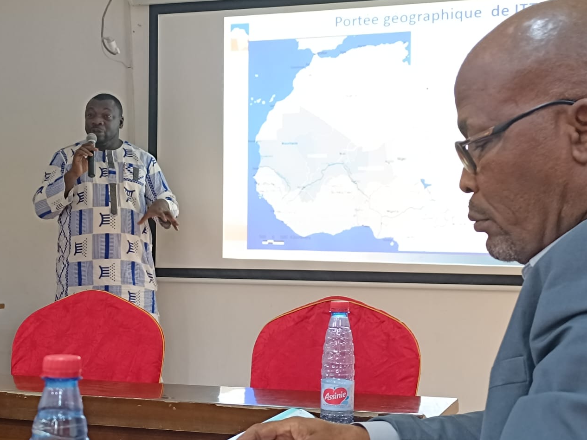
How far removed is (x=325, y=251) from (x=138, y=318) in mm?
1945

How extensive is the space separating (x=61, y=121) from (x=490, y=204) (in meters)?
3.71

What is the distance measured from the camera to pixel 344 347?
5.38 ft

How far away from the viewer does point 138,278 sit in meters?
3.55

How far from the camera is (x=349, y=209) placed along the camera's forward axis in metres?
3.77

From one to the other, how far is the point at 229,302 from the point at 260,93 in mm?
1152

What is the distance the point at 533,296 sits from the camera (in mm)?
703

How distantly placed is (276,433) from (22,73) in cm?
377

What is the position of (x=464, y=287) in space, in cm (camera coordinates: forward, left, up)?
(362, -87, -34)

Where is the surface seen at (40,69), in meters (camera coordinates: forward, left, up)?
(4.19, 1.48, 0.88)

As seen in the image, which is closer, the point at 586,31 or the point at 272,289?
the point at 586,31

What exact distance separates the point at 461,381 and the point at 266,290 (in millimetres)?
1123

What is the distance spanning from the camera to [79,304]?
6.61 feet

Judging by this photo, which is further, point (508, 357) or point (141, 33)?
point (141, 33)

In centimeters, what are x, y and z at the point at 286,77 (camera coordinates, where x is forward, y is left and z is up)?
(384, 4, 76)

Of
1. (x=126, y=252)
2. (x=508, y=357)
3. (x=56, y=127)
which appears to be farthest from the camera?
(x=56, y=127)

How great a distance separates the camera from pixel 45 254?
4.14 metres

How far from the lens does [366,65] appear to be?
3.75 metres

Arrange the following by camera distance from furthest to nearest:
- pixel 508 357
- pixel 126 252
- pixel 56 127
1. pixel 56 127
2. pixel 126 252
3. pixel 508 357

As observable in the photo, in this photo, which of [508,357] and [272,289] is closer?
[508,357]

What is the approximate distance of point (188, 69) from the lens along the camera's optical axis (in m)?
3.99

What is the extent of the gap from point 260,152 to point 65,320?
2.03 m

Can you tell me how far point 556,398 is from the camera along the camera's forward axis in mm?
589
